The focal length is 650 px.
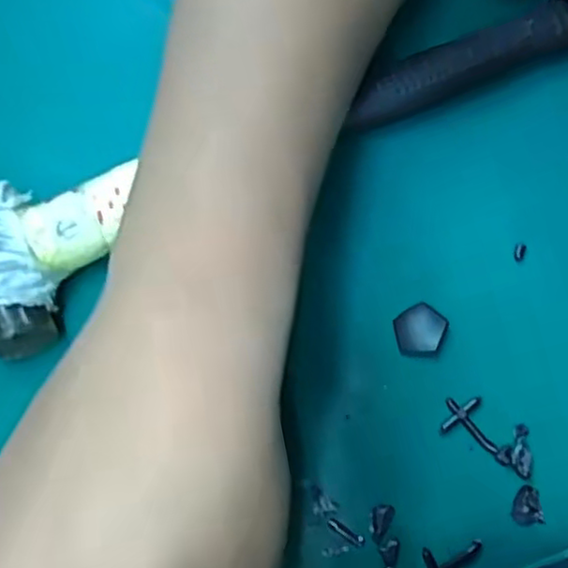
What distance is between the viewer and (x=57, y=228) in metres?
0.238

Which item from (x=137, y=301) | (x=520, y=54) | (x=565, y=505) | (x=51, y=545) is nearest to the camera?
(x=51, y=545)

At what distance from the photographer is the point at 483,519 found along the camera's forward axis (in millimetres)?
207

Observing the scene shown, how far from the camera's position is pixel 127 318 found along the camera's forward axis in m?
0.177

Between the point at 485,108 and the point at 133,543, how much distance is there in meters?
0.208

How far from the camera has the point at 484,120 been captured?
262mm

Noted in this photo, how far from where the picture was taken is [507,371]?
0.738 ft

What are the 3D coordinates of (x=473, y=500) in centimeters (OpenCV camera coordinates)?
(6.4, 7.4, 20.9)

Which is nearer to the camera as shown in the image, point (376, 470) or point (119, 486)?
point (119, 486)

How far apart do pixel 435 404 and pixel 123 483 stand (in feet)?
0.366

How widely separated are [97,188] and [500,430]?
0.538 feet

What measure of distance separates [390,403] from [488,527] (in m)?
0.053

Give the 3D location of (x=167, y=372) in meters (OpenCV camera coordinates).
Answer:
(-0.028, 0.022, 0.167)

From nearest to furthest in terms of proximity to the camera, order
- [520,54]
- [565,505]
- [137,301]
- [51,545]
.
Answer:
1. [51,545]
2. [137,301]
3. [565,505]
4. [520,54]

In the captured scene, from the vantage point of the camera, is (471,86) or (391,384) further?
(471,86)

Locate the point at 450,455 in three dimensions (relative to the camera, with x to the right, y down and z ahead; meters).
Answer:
(0.058, 0.060, 0.217)

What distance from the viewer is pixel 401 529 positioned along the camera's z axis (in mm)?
210

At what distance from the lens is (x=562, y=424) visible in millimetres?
216

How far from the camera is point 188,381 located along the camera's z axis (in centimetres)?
16.7

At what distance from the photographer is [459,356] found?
22.9 centimetres

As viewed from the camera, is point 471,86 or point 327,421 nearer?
point 327,421

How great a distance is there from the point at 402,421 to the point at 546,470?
5.3 cm

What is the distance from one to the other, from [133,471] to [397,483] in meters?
0.096
